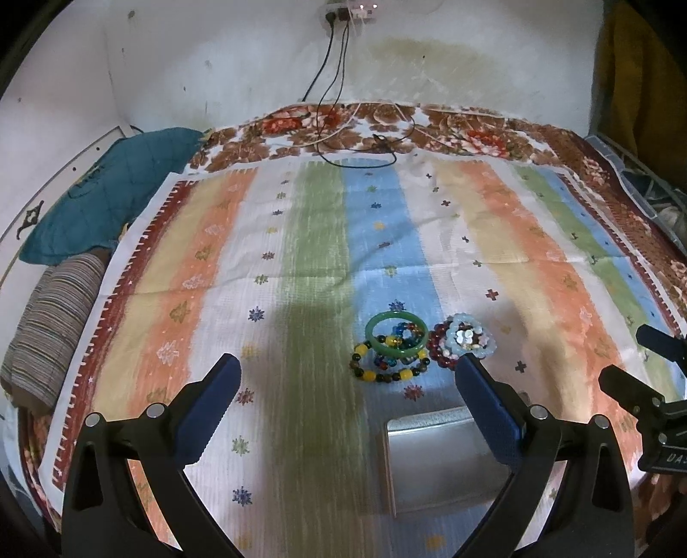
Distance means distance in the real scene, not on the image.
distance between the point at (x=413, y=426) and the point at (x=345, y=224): 34.2 cm
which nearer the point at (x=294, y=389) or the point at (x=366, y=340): The point at (x=294, y=389)
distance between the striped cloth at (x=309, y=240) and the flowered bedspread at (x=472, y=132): 70.0 cm
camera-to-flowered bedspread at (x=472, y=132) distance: 70.5 cm
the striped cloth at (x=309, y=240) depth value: 43.1 cm
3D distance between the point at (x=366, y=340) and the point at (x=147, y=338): 32.6 cm
